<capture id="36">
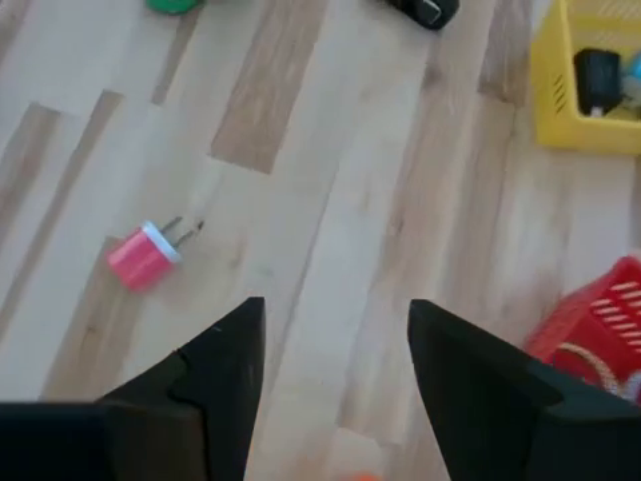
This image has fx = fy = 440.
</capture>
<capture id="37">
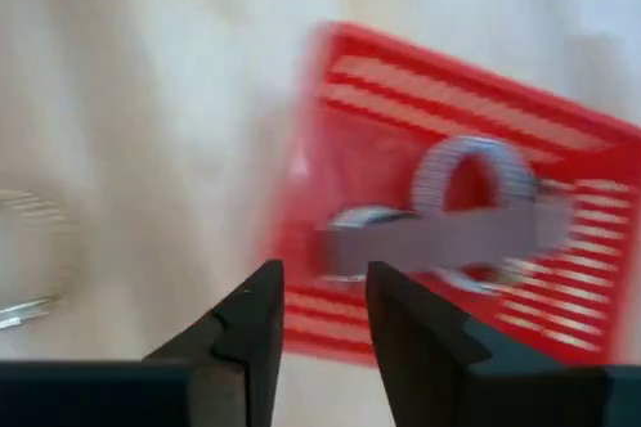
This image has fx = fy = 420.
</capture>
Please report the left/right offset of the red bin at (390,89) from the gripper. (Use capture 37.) right: 34 millimeters
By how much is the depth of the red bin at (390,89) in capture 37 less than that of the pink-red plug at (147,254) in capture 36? 79 millimeters
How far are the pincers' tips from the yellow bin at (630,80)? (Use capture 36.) 351 millimeters
